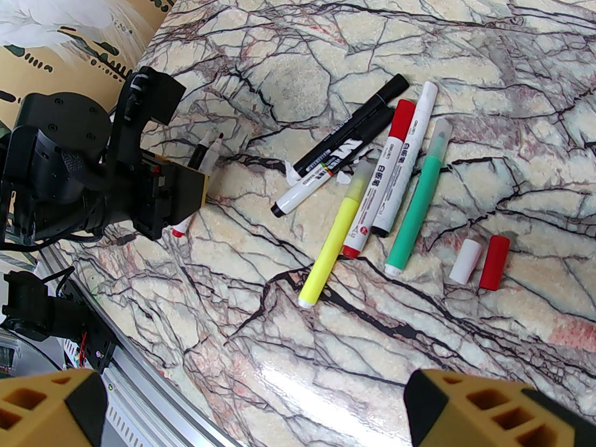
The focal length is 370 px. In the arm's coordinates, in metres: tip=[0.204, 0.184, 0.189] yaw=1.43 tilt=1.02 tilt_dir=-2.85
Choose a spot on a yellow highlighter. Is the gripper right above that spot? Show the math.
Yellow highlighter: at (332, 240)
Where the gripper would land: (408, 341)
Gap right in the picture ≈ -0.055 m
Gap up in the picture ≈ 0.089 m
Picture right, in the arm's axes = (cos(yaw), sin(yaw)) = (cos(1.43), sin(1.43)) = (0.140, 0.990)
Picture up, in the arm's axes = (-sin(yaw), cos(yaw)) = (-0.990, 0.140)
Move = gap right × picture right + gap up × picture up = -0.055 × (0.140, 0.990) + 0.089 × (-0.990, 0.140) = (-0.096, -0.042) m
Goal = tip + move = (0.204, 0.184) + (-0.096, -0.042) = (0.108, 0.142) m
Distance to move = √((-0.096)² + (-0.042)²) = 0.105 m
Lined up (within 0.02 m)? 0.105 ≥ 0.02, so no
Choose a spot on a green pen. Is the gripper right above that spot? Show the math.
Green pen: at (422, 202)
Where the gripper would land: (408, 341)
Gap right in the picture ≈ 0.024 m
Gap up in the picture ≈ 0.104 m
Picture right, in the arm's axes = (cos(yaw), sin(yaw)) = (cos(1.43), sin(1.43)) = (0.140, 0.990)
Picture up, in the arm's axes = (-sin(yaw), cos(yaw)) = (-0.990, 0.140)
Move = gap right × picture right + gap up × picture up = 0.024 × (0.140, 0.990) + 0.104 × (-0.990, 0.140) = (-0.100, 0.038) m
Goal = tip + move = (0.204, 0.184) + (-0.100, 0.038) = (0.104, 0.222) m
Distance to move = √((-0.100)² + 0.038²) = 0.107 m
Lined up (within 0.02 m)? 0.107 ≥ 0.02, so no
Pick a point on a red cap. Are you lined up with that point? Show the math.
Red cap: at (403, 117)
Where the gripper would land: (408, 341)
Gap right in the picture ≈ 0.023 m
Gap up in the picture ≈ 0.182 m
Picture right, in the arm's axes = (cos(yaw), sin(yaw)) = (cos(1.43), sin(1.43)) = (0.140, 0.990)
Picture up, in the arm's axes = (-sin(yaw), cos(yaw)) = (-0.990, 0.140)
Move = gap right × picture right + gap up × picture up = 0.023 × (0.140, 0.990) + 0.182 × (-0.990, 0.140) = (-0.177, 0.048) m
Goal = tip + move = (0.204, 0.184) + (-0.177, 0.048) = (0.027, 0.232) m
Distance to move = √((-0.177)² + 0.048²) = 0.183 m
Lined up (within 0.02 m)? 0.183 ≥ 0.02, so no
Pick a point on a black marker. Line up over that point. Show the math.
Black marker: at (349, 128)
Where the gripper would land: (408, 341)
Gap right in the picture ≈ -0.029 m
Gap up in the picture ≈ 0.189 m
Picture right, in the arm's axes = (cos(yaw), sin(yaw)) = (cos(1.43), sin(1.43)) = (0.140, 0.990)
Picture up, in the arm's axes = (-sin(yaw), cos(yaw)) = (-0.990, 0.140)
Move = gap right × picture right + gap up × picture up = -0.029 × (0.140, 0.990) + 0.189 × (-0.990, 0.140) = (-0.191, -0.002) m
Goal = tip + move = (0.204, 0.184) + (-0.191, -0.002) = (0.013, 0.182) m
Distance to move = √((-0.191)² + (-0.002)²) = 0.191 m
Lined up to begin with (within 0.02 m)? 0.191 ≥ 0.02, so no
